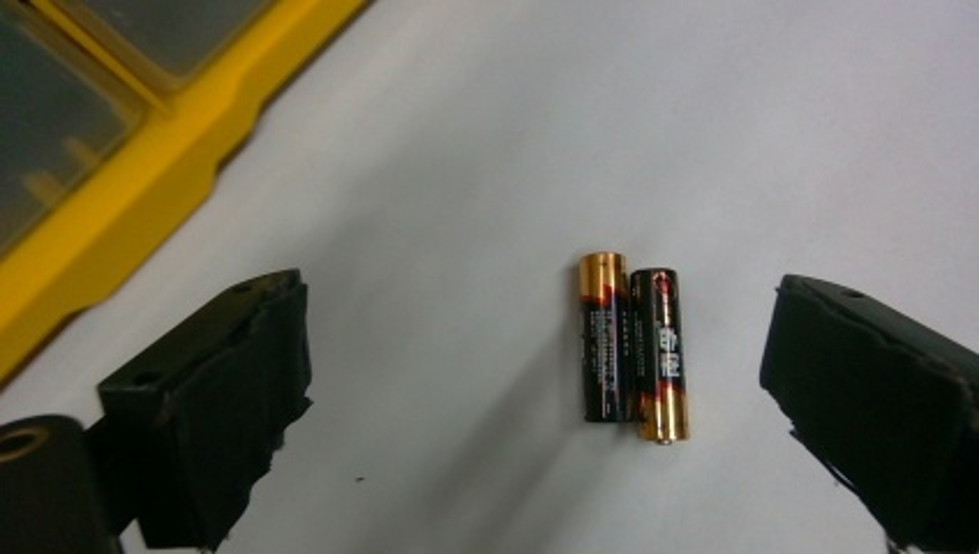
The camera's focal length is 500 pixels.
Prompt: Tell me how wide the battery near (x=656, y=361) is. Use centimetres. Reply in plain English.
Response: To fit around the battery near (x=656, y=361), the fingers should spread 1.3 cm.

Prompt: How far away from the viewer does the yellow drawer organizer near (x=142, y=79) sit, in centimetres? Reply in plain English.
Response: The camera is separated from the yellow drawer organizer near (x=142, y=79) by 13.9 cm.

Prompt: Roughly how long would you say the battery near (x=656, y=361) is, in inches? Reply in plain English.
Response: The actual length of the battery near (x=656, y=361) is close to 1.9 in.

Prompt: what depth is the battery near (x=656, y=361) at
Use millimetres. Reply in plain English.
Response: Looking through the camera, the battery near (x=656, y=361) is about 140 mm away.

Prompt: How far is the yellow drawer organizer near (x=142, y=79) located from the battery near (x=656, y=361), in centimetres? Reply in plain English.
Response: The actual distance between the yellow drawer organizer near (x=142, y=79) and the battery near (x=656, y=361) is close to 16.4 cm.

